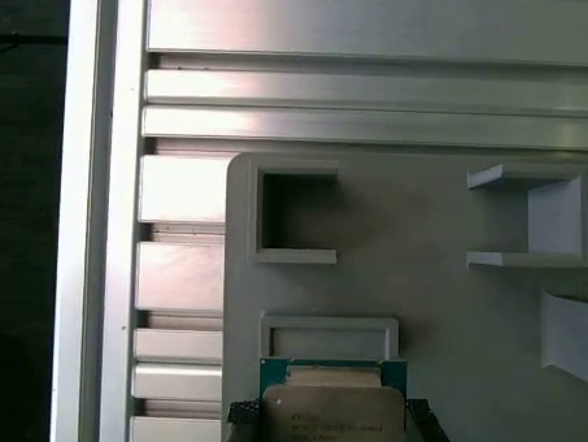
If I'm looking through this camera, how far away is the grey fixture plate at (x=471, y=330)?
22.6 centimetres.
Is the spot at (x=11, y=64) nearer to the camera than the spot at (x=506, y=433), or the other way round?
The spot at (x=506, y=433).
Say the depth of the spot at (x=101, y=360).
23.7 centimetres.
